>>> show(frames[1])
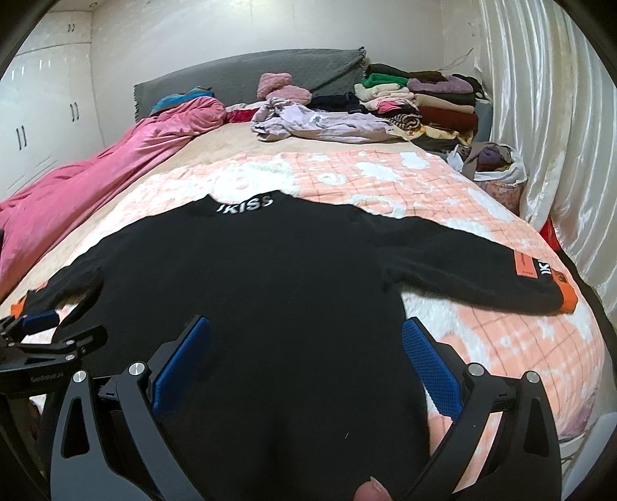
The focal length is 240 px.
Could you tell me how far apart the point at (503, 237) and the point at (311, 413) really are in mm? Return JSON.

{"estimate_mm": 389}

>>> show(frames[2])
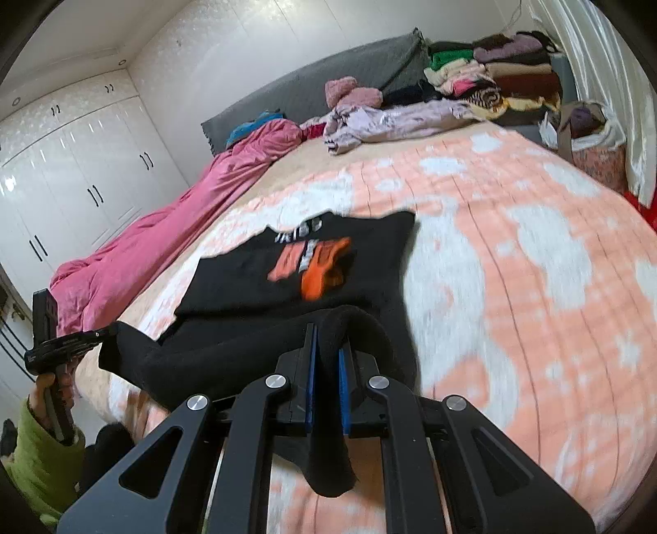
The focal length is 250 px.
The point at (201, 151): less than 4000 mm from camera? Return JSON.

{"estimate": true}

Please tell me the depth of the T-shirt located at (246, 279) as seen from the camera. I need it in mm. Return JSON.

{"estimate_mm": 366}

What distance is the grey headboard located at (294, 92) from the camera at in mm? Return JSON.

{"estimate_mm": 1700}

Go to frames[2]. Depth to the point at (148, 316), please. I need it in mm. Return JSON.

{"estimate_mm": 489}

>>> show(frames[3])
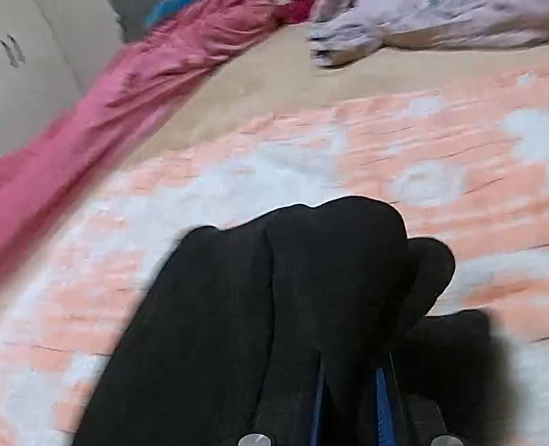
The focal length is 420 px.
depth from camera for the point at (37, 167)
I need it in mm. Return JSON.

{"estimate_mm": 781}

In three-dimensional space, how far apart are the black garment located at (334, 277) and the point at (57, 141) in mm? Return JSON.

{"estimate_mm": 894}

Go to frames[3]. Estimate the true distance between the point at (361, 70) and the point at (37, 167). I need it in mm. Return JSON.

{"estimate_mm": 675}

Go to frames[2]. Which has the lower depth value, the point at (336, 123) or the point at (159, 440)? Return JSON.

{"estimate": "point at (159, 440)"}

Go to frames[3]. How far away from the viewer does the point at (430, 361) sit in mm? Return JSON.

{"estimate_mm": 162}

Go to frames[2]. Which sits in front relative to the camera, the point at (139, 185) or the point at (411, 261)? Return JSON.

{"estimate": "point at (411, 261)"}

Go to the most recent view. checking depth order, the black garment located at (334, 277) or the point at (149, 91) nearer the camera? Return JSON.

{"estimate": "black garment located at (334, 277)"}

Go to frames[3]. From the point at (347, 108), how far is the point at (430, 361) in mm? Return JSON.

{"estimate_mm": 406}

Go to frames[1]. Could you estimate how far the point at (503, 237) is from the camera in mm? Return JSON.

{"estimate_mm": 295}

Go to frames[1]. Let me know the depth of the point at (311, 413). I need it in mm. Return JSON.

{"estimate_mm": 145}

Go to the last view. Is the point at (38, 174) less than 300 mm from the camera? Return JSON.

{"estimate": false}

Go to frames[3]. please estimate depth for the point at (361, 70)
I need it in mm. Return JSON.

{"estimate_mm": 658}

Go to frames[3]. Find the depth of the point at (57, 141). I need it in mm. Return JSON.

{"estimate_mm": 827}

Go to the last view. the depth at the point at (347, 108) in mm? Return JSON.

{"estimate_mm": 511}

